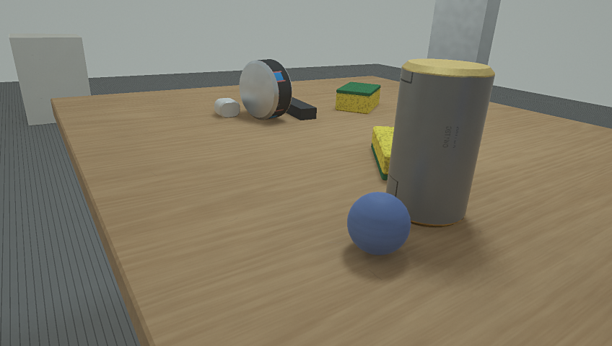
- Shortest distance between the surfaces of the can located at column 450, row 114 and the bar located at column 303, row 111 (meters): 0.27
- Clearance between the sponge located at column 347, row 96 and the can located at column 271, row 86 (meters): 0.11
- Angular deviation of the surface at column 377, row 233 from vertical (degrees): 11
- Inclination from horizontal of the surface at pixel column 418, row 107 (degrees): 90
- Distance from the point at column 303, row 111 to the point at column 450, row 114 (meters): 0.34
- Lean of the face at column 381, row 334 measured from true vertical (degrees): 90
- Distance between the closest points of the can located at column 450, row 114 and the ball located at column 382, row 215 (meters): 0.03
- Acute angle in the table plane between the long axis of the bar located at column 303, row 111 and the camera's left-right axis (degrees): 62
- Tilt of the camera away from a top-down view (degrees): 68
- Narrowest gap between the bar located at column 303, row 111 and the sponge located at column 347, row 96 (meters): 0.06
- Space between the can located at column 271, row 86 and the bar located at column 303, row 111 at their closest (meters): 0.02
